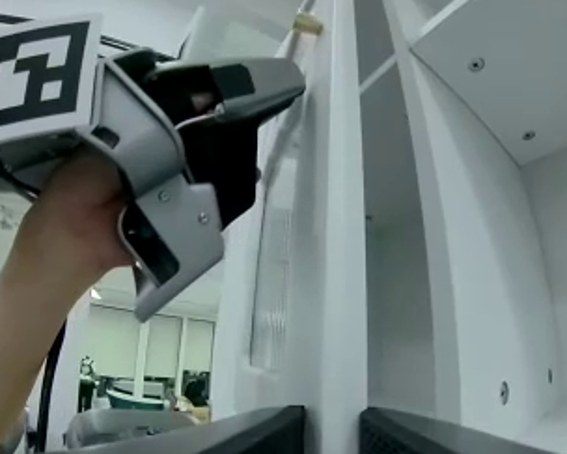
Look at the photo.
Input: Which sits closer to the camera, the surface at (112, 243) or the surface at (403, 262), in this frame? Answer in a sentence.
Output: The nearer one is the surface at (112, 243).
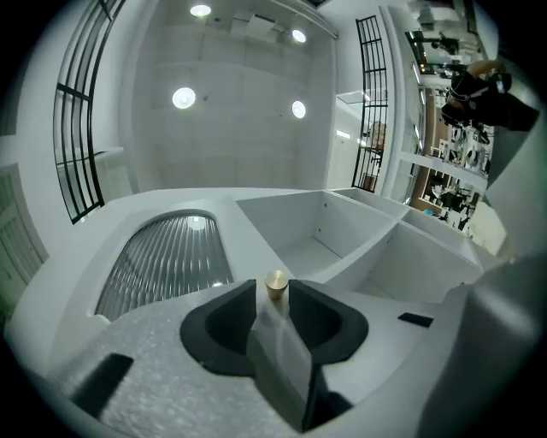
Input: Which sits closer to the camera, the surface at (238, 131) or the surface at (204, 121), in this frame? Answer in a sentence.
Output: The nearer one is the surface at (204, 121).
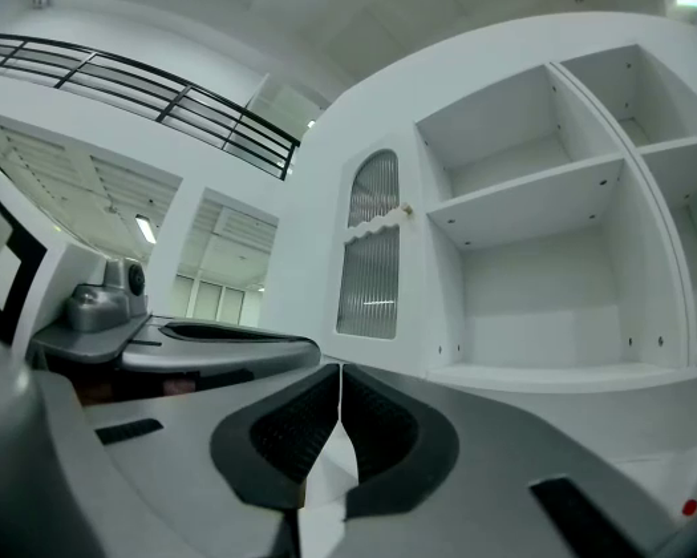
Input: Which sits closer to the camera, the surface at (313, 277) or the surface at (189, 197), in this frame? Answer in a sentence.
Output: The nearer one is the surface at (313, 277).
